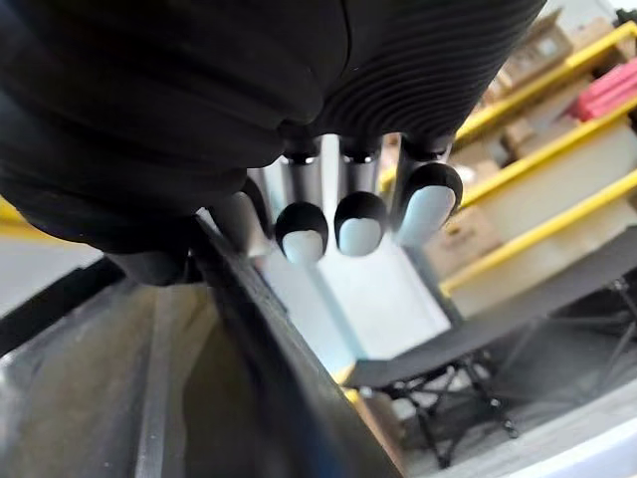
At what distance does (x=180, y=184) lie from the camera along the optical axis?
6.5 cm

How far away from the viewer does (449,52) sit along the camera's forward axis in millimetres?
63

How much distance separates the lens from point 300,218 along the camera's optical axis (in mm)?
110

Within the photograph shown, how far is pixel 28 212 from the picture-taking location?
0.063m

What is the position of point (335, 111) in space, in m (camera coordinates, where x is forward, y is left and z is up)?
(0.085, -0.007, 0.040)

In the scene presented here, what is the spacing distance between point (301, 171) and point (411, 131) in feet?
0.126

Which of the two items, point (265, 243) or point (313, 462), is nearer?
point (313, 462)

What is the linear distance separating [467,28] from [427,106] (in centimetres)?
2.4

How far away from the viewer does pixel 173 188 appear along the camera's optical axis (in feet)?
0.213

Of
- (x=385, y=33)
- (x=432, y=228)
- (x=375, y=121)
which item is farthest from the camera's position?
(x=432, y=228)

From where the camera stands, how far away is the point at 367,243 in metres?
0.133

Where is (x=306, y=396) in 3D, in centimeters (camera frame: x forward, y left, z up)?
(6.9, 0.1, -3.3)

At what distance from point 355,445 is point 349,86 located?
85 mm

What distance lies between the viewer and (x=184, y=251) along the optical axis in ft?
0.287

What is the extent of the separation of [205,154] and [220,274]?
0.138 ft

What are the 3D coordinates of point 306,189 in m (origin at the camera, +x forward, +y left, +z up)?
(0.113, 0.002, 0.023)

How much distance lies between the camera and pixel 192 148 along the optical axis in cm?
5.8

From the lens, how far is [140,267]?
85 mm

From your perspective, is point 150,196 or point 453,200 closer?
point 150,196

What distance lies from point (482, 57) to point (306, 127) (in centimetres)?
4.8

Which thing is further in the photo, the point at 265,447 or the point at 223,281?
the point at 223,281

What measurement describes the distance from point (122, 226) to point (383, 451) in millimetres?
86

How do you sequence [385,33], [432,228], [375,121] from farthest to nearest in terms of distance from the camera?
1. [432,228]
2. [375,121]
3. [385,33]
